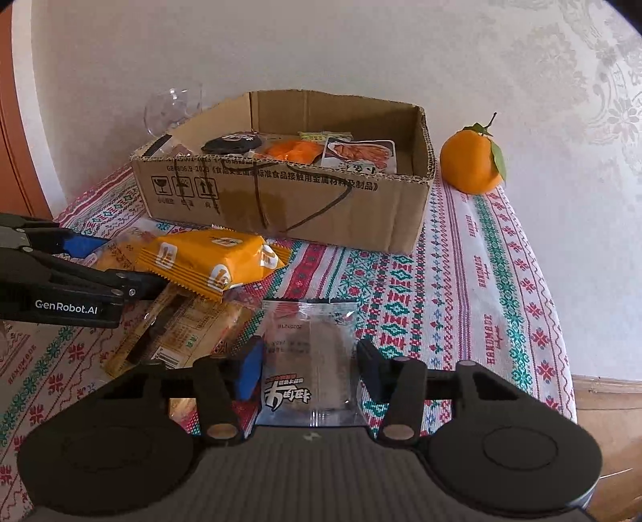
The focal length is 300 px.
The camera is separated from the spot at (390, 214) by 19.0 cm.
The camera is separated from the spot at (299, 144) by 29.9 cm.
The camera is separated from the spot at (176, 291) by 16.9 cm.
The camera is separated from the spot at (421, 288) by 20.3 cm.
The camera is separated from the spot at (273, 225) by 22.4 cm.
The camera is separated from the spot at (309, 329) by 14.2 cm.
